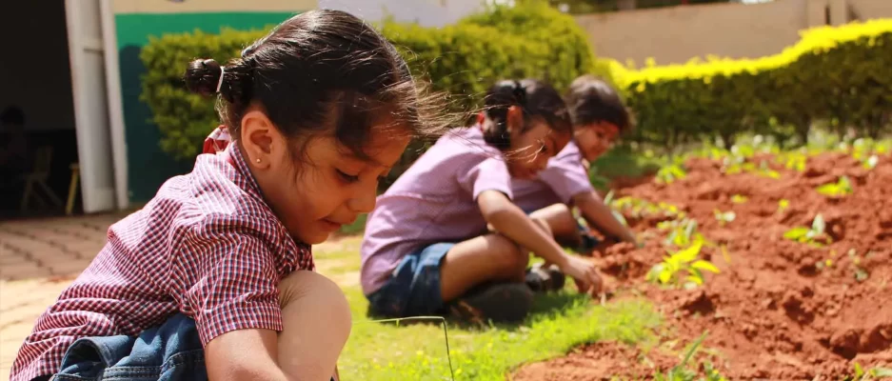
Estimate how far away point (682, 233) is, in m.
5.07
